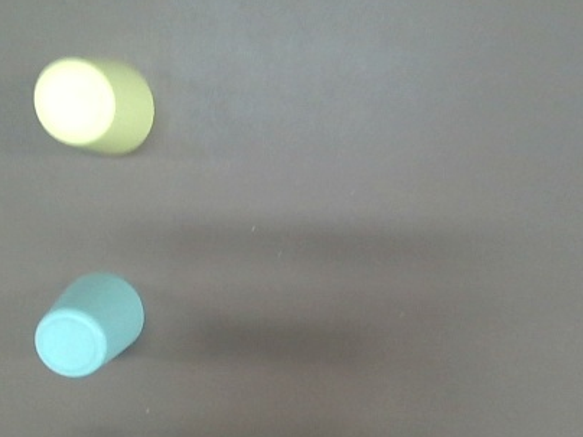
Which of the blue cup at (95, 318) or the yellow cup at (93, 103) survives longer if the picture is cropped upward from its bottom?
[A] the yellow cup [B] the blue cup
[A] the yellow cup
Rotating the picture 90 degrees counterclockwise, which would sit farther right, the blue cup at (95, 318) or the yellow cup at (93, 103)?
[A] the yellow cup [B] the blue cup
[B] the blue cup
